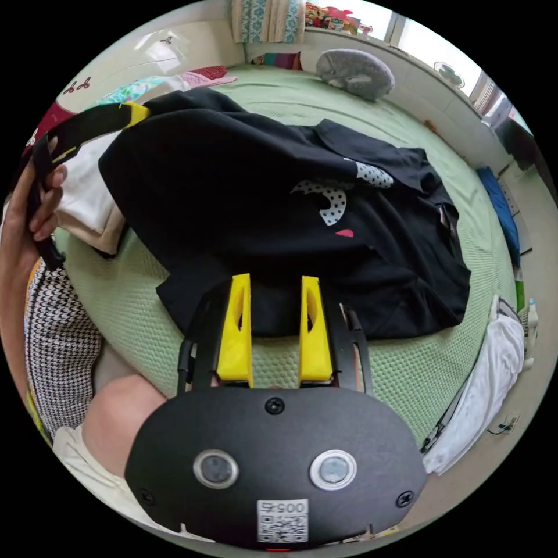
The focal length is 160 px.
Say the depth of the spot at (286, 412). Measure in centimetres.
4.3
